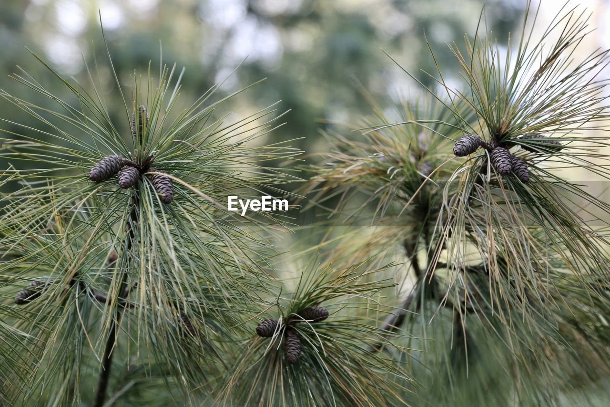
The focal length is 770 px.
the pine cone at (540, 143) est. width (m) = 0.010
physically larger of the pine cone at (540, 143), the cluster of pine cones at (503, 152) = cluster of pine cones
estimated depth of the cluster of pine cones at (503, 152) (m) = 0.448
